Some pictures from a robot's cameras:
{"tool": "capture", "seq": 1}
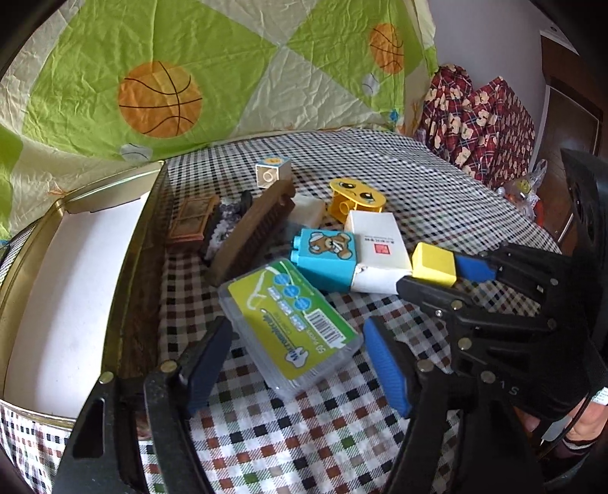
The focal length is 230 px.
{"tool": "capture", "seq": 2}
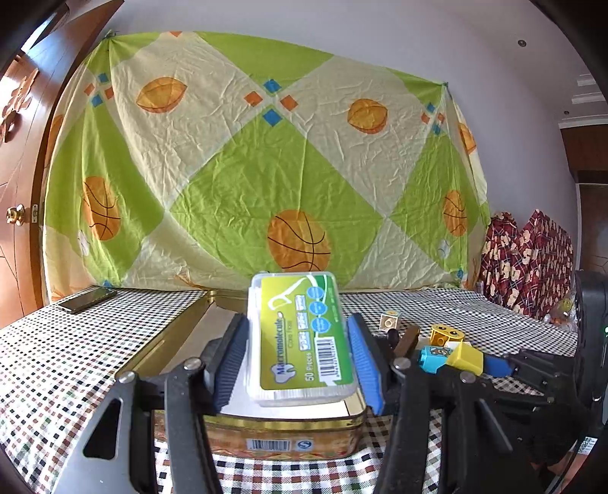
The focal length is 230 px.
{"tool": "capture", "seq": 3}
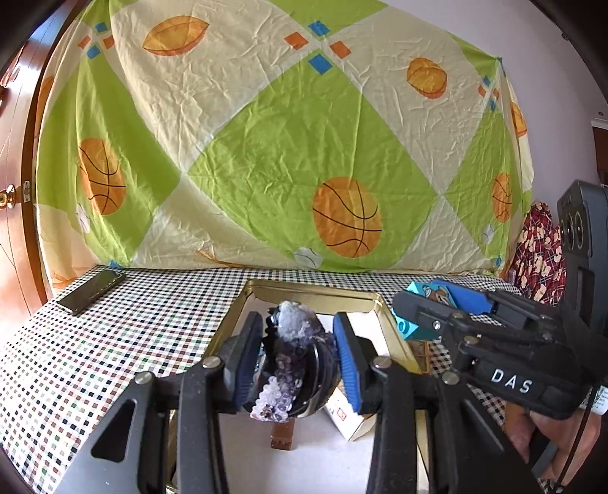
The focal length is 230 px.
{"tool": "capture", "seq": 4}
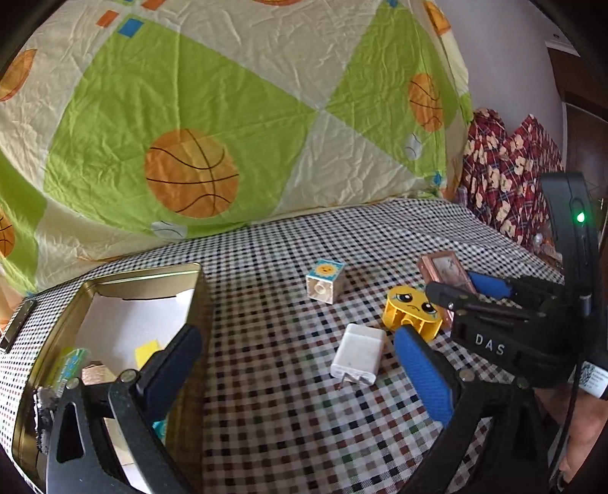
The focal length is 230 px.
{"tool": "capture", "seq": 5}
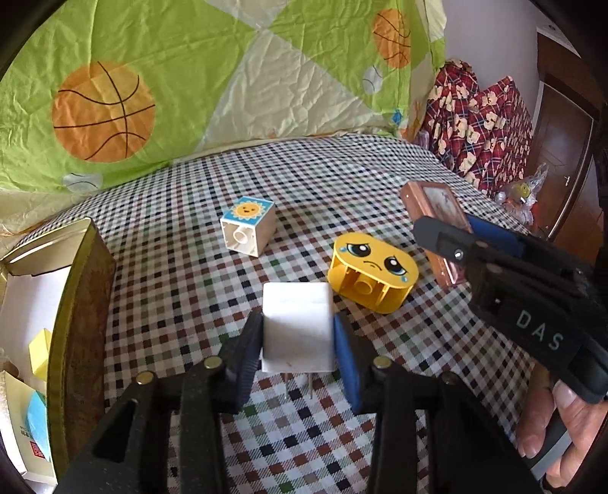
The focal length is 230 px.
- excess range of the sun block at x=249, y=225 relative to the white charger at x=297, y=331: 2.3 inches
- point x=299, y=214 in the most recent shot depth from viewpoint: 9.0 inches
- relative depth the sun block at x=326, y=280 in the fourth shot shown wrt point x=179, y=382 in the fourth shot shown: 6.5 inches
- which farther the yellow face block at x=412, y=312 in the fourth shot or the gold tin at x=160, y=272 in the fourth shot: the gold tin
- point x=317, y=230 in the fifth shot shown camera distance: 8.4 inches
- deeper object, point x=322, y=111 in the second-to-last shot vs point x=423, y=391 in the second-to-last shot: point x=322, y=111 in the second-to-last shot
